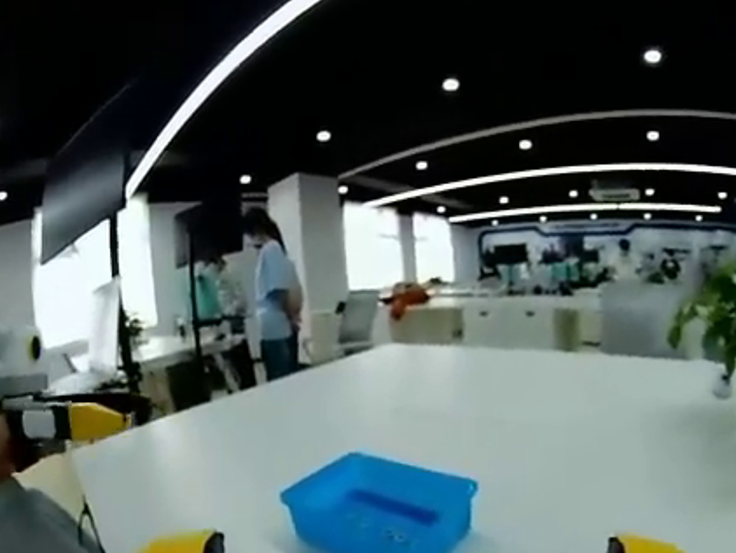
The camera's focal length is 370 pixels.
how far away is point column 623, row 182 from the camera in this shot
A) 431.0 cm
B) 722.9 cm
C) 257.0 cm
A
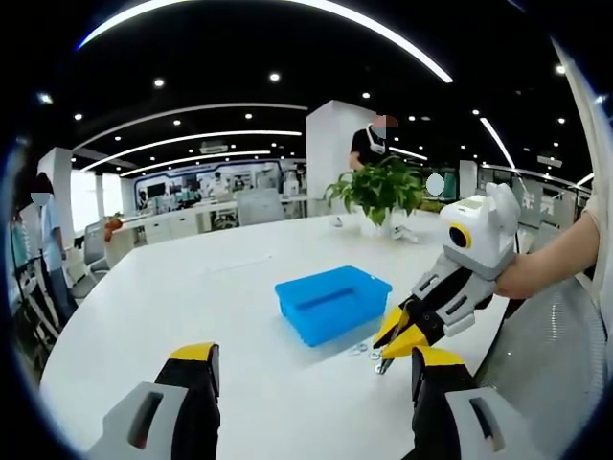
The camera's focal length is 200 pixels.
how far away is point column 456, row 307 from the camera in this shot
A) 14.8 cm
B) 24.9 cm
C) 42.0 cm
A
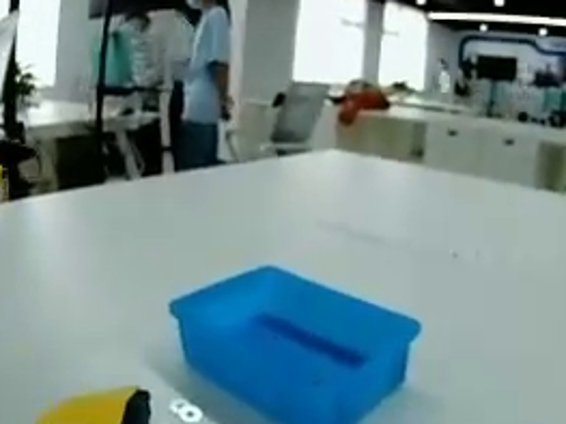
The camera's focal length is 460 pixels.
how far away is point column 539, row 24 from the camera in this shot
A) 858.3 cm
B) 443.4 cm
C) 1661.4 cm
B
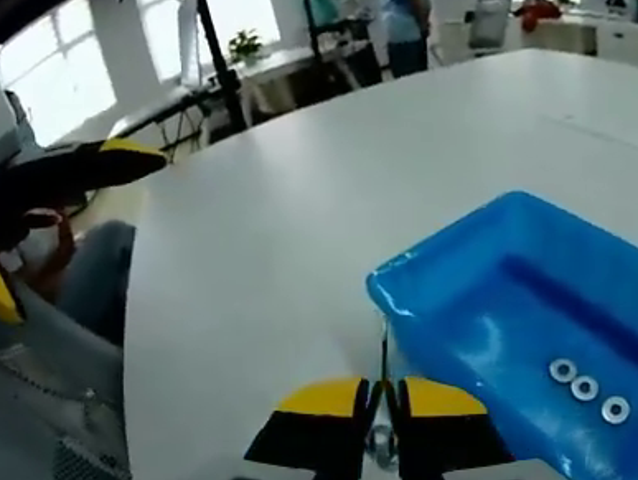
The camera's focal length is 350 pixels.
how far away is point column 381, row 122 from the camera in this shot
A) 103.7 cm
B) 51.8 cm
B
